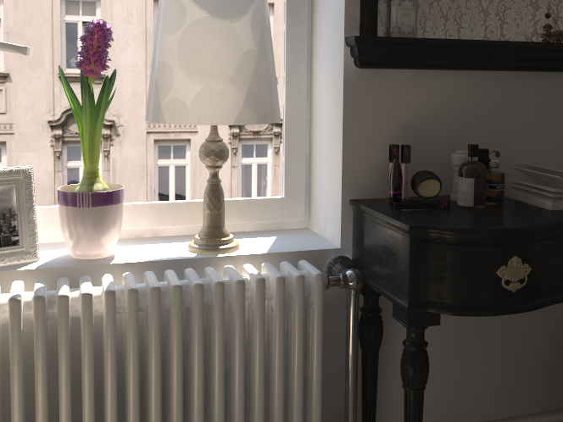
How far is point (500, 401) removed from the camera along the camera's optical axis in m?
2.19

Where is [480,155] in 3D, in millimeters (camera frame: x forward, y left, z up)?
(1952, -527, 146)

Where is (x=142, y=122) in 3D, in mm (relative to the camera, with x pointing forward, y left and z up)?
(2014, 373, 238)

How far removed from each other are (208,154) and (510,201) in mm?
792

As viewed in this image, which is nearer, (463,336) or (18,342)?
(18,342)

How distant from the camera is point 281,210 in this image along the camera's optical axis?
2.16 meters

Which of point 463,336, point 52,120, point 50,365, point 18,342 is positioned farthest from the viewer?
point 463,336

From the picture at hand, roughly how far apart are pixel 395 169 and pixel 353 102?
22 cm

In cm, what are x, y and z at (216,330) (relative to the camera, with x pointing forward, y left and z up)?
(174, 15, -27)

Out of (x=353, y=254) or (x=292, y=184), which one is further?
(x=292, y=184)

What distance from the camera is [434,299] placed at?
5.40 ft

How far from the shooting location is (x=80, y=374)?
1796 mm

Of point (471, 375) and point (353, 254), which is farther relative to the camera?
point (471, 375)

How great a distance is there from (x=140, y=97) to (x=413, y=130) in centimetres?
73

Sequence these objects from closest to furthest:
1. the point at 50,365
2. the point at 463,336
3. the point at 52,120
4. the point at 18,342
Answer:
1. the point at 18,342
2. the point at 50,365
3. the point at 52,120
4. the point at 463,336

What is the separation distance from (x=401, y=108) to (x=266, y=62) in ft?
1.28

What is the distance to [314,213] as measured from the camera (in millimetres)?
2160

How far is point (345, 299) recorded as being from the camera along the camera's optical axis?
2.00 metres

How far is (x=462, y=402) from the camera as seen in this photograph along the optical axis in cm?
215

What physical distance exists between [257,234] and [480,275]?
28.4 inches

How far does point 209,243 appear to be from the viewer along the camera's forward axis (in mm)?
1907

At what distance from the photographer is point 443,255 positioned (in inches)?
63.7

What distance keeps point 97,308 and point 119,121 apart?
0.55 meters
